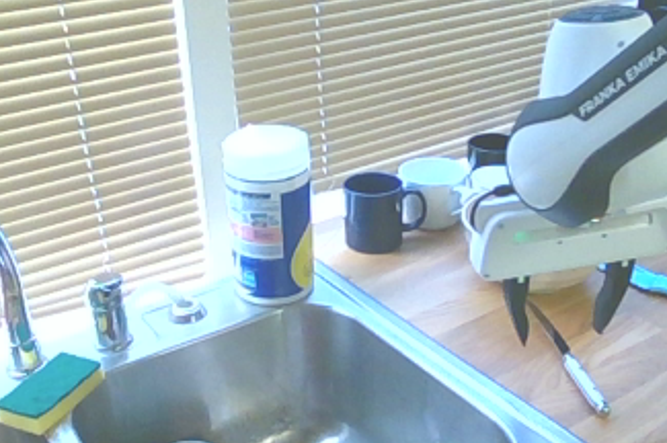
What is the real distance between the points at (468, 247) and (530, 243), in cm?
5.8
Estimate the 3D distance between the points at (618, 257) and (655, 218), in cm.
5.1
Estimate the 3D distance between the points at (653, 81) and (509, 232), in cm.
27.8
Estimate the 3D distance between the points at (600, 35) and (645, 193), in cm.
13.6
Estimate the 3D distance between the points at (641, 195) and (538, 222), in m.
0.158
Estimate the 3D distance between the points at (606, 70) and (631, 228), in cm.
28.8
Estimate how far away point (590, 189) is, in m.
0.567
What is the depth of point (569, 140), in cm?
56.6
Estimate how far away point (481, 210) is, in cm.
75.3
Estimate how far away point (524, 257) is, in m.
0.768
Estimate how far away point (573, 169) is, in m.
0.568
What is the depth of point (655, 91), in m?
0.500
